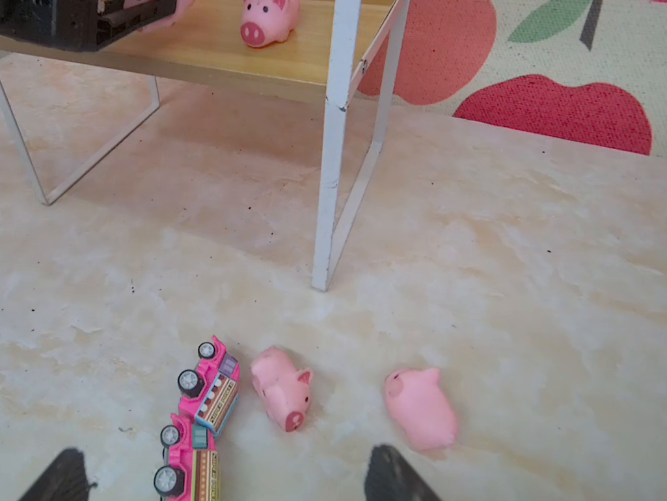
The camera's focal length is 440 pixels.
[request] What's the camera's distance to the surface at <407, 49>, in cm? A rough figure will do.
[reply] 53
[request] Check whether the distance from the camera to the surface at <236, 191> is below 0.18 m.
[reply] nope
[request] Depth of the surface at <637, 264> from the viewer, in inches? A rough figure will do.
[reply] 16
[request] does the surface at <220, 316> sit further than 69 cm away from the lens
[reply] nope
